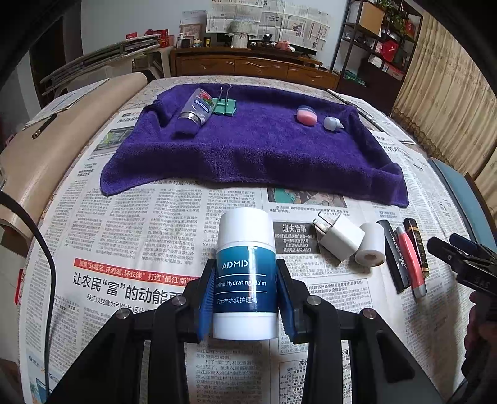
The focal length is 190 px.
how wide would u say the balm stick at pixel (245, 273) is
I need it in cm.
3.2 centimetres
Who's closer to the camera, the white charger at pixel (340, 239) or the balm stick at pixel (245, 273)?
The balm stick
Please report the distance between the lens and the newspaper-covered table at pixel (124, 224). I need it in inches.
5.9 inches
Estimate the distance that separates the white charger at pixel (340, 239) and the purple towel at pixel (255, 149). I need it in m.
0.106 metres
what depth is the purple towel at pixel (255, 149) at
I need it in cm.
16.4 centimetres
